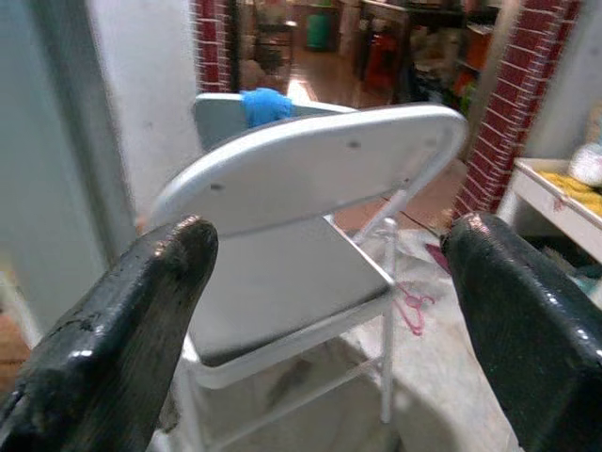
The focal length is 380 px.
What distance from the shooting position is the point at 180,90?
1.032 metres

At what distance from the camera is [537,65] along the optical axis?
41.22 inches

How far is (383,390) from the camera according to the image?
847 millimetres

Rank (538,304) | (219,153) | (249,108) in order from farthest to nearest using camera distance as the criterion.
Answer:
(249,108) → (219,153) → (538,304)

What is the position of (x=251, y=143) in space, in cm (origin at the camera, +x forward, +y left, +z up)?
(30.8, 3.9, 6.1)

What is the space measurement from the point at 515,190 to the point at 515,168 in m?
0.071

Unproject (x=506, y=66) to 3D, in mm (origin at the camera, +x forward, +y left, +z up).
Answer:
(1148, -620, 460)

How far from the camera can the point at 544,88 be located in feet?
3.480

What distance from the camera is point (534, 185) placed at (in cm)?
113.5

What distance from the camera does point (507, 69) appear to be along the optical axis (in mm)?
1149

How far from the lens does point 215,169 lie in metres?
0.306

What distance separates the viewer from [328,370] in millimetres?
943

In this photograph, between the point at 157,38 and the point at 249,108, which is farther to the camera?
the point at 157,38

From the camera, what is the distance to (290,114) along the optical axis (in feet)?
2.445

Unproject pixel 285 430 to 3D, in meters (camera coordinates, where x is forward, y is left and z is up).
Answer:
(0.834, 0.032, -0.462)

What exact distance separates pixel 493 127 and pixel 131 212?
1.199 meters

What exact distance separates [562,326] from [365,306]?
23.13 inches

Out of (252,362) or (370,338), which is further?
(370,338)

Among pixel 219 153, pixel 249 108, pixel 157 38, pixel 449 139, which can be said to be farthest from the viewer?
pixel 157 38

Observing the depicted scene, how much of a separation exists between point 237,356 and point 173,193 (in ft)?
1.023

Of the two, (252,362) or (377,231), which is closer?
(252,362)

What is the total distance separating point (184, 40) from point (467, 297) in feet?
3.443

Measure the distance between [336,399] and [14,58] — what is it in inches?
33.92
